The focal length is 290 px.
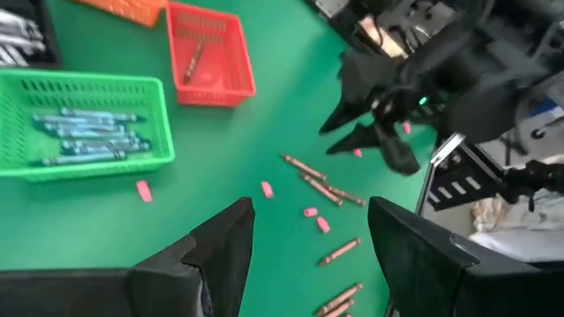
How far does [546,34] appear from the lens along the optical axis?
0.248 metres

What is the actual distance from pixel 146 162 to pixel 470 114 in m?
0.330

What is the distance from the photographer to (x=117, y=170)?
332mm

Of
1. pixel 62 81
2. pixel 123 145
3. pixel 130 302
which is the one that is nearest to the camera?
pixel 130 302

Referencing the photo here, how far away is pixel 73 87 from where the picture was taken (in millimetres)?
327

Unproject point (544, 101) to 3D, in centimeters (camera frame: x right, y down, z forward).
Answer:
(22.6, -4.9, 24.1)

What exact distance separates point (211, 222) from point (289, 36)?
59.8 centimetres

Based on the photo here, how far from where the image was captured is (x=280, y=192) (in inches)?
17.54

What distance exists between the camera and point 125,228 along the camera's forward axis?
0.330m

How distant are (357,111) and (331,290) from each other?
26.2 centimetres

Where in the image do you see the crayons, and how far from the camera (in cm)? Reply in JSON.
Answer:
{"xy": [327, 192], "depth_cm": 48.4}

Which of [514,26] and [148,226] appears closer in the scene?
[514,26]

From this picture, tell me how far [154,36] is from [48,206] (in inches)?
11.41

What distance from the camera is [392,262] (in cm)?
8.6

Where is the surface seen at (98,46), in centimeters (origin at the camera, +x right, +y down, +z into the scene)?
(-26.0, -15.9, 40.4)

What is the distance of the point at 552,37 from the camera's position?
0.252 metres

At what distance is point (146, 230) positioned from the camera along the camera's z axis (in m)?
0.340
